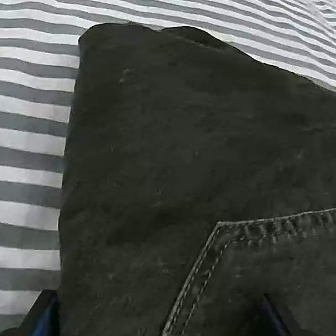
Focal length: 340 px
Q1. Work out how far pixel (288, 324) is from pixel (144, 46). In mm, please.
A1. 131 mm.

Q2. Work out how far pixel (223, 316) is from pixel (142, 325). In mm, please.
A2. 27 mm.

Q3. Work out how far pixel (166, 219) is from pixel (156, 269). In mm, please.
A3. 18 mm.

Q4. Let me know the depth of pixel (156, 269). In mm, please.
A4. 105 mm.

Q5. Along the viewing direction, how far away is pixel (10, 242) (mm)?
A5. 110 mm.

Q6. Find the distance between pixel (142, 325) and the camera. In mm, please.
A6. 94 mm.

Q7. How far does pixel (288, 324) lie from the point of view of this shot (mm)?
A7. 89 mm.

